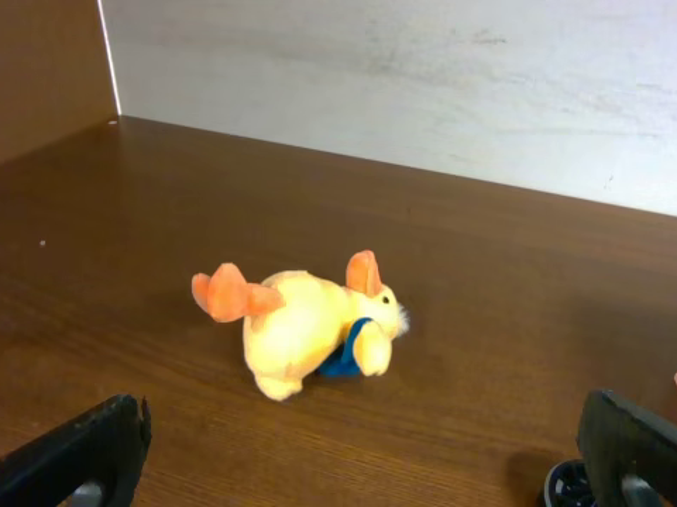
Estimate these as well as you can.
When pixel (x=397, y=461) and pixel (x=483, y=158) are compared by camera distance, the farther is pixel (x=483, y=158).
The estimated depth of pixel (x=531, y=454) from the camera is 0.27 m.
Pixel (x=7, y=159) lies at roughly 0.58 m from the camera.
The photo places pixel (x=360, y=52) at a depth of 0.57 m.
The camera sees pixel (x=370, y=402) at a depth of 0.30 m.
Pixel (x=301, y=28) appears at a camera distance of 0.58 m.
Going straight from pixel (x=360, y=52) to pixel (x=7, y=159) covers 0.45 m.
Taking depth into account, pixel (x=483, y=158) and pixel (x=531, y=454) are 0.41 m apart.
